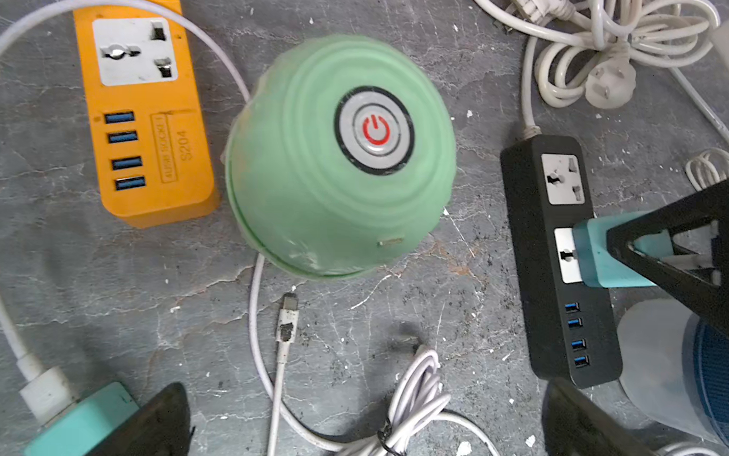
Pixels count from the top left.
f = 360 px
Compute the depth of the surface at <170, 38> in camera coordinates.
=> Roughly 185 mm.
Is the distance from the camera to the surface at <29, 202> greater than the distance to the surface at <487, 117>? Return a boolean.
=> False
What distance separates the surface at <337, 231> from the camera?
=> Roughly 113 mm.
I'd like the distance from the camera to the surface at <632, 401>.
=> Roughly 280 mm.
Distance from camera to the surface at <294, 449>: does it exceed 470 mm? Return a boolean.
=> False
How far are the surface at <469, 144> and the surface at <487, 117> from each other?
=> Roughly 30 mm.
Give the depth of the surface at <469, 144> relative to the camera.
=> Roughly 269 mm.
